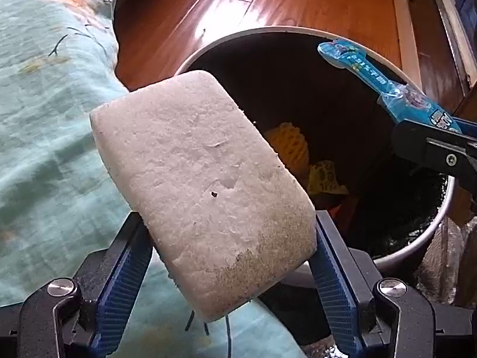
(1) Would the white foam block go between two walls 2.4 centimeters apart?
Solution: No.
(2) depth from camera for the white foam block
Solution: About 10.0 centimeters.
